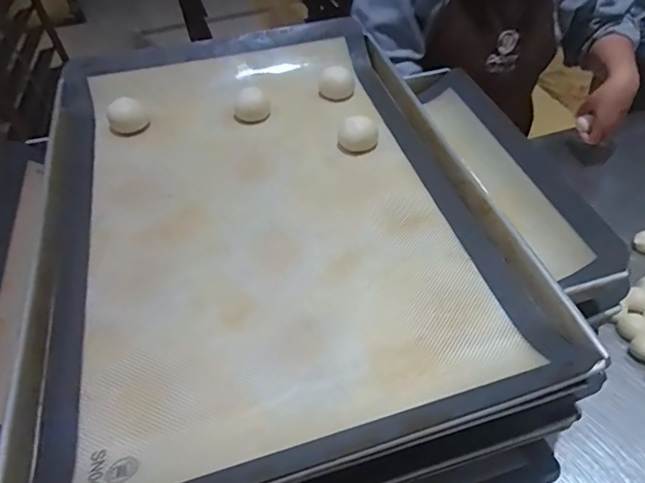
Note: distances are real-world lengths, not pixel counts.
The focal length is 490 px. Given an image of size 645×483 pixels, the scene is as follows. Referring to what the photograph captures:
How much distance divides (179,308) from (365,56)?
0.425 metres

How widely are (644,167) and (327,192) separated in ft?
2.713

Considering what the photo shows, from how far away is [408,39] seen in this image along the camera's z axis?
0.919m

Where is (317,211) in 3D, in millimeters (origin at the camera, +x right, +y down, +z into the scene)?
(-4, -28, 483)

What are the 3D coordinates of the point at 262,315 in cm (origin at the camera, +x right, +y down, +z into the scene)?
(-4.8, 6.1, 40.6)

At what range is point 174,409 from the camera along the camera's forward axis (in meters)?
0.347

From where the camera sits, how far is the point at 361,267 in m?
0.434

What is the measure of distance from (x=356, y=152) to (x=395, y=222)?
11.1 centimetres

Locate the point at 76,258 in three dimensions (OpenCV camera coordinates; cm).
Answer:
(-21.4, 1.6, 45.1)

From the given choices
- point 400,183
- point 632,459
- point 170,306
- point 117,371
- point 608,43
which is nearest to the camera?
point 117,371

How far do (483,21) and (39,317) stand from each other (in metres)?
0.829

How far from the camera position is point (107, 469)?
0.317 metres

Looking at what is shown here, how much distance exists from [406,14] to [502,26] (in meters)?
0.174

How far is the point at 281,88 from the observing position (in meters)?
0.616

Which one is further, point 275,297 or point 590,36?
point 590,36

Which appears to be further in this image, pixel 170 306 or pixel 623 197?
pixel 623 197

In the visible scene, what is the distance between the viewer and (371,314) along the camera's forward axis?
0.393 meters

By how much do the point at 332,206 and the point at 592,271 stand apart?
246mm

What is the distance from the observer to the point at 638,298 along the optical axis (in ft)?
2.357

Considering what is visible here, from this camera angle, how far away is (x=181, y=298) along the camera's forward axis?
1.368 feet

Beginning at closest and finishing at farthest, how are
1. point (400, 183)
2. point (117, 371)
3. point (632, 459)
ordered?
point (117, 371) < point (400, 183) < point (632, 459)

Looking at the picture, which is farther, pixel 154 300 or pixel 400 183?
pixel 400 183

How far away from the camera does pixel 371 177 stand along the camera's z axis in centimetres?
51.8
